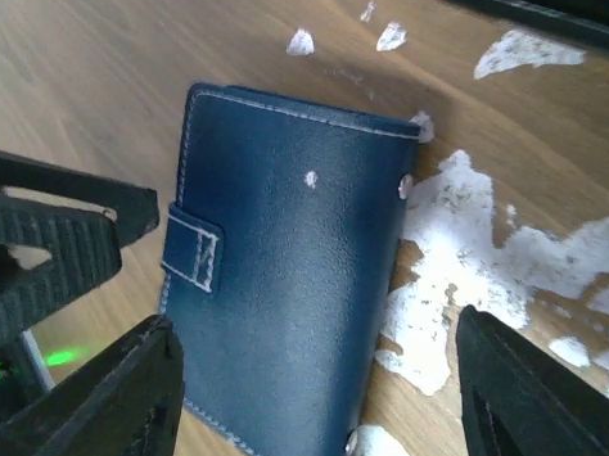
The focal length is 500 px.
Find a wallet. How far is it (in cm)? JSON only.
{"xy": [285, 215], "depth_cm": 13.6}
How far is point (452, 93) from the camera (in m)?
0.128
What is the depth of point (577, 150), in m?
0.109
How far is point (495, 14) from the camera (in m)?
0.090
